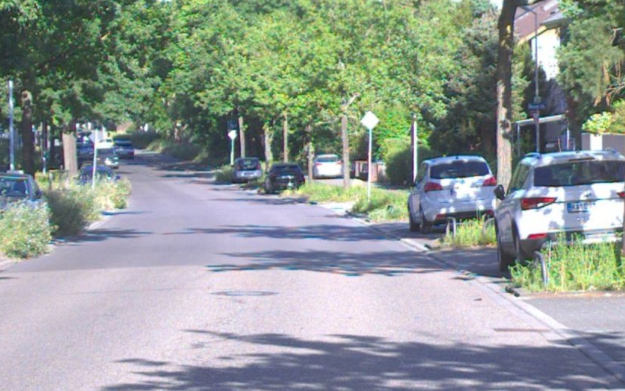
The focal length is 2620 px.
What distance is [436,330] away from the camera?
76.6ft

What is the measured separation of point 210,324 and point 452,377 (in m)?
6.26

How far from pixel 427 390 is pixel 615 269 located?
1301cm

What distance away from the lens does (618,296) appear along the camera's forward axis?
28071 millimetres

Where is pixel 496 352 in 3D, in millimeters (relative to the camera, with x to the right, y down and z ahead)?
(1472, 1242, 20877)

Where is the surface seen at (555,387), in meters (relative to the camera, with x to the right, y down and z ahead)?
(1.64, 1.28, 17.60)

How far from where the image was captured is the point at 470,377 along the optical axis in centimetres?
1851

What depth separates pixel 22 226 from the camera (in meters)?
45.5

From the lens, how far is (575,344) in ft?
70.0

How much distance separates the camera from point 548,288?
29.5 metres

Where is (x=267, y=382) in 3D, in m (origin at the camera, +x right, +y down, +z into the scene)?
(-0.31, 1.27, 17.99)

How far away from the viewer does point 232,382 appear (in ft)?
58.7

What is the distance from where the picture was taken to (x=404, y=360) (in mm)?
20126

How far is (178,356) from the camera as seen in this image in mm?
20209
